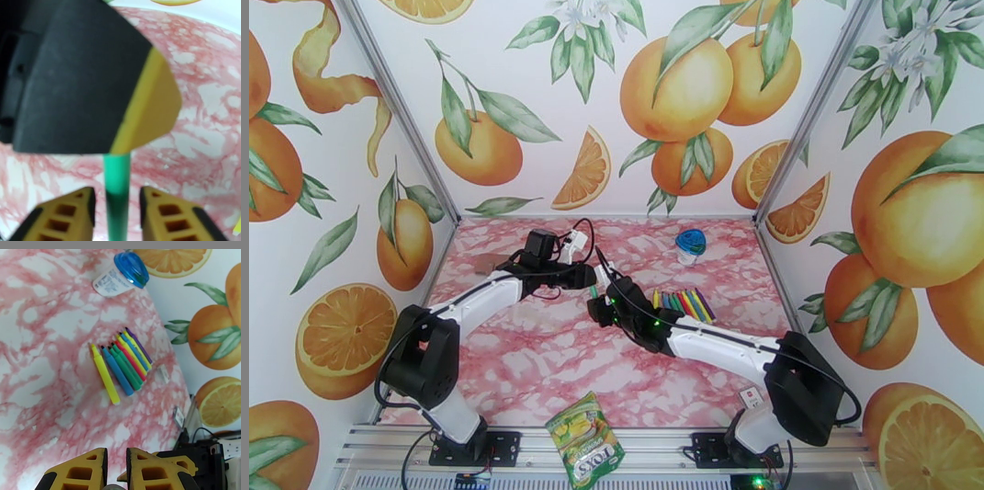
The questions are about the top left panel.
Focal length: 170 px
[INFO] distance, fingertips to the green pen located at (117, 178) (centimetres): 1.7
